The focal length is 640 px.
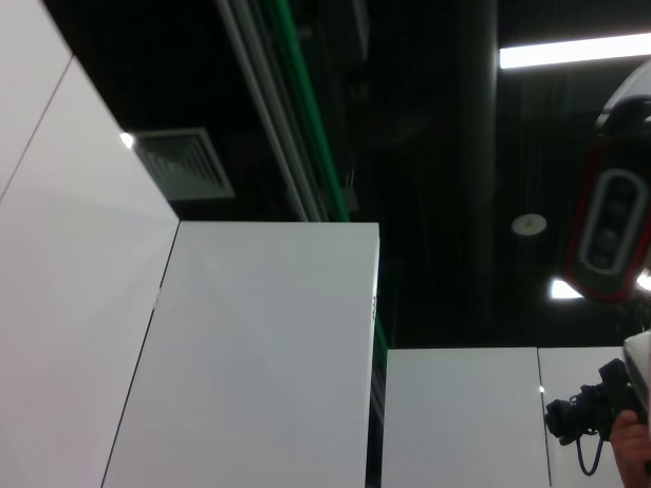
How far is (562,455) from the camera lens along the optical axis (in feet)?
4.633

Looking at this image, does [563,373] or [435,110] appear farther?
[435,110]

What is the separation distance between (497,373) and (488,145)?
96.79 inches

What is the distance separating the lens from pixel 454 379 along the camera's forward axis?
158.5 cm

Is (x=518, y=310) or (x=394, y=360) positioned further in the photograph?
(x=518, y=310)

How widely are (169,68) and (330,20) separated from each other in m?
0.859

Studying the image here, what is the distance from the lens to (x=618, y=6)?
3.092 m

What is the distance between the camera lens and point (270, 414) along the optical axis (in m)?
1.060

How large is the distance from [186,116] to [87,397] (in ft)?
9.127

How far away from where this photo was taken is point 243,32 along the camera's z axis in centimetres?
274.8

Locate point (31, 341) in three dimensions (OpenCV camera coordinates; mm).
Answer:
(-392, 130, 862)

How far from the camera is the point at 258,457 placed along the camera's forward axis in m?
1.015

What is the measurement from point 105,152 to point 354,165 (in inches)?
118.90

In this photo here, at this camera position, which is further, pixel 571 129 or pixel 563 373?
pixel 571 129

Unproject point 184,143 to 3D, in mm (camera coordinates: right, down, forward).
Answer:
(-818, -586, 3742)

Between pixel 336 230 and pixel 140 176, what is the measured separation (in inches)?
15.40

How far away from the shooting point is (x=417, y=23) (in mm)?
3143

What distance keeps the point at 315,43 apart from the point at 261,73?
35.7cm

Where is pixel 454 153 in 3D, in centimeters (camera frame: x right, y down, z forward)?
(77.1, -53.9, 385.2)

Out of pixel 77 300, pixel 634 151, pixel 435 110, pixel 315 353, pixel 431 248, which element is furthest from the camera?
pixel 431 248

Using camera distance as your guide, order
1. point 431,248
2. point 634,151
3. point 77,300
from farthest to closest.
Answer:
point 431,248, point 77,300, point 634,151

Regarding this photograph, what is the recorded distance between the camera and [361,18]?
10.030 feet

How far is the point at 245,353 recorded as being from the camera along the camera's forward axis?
1135mm
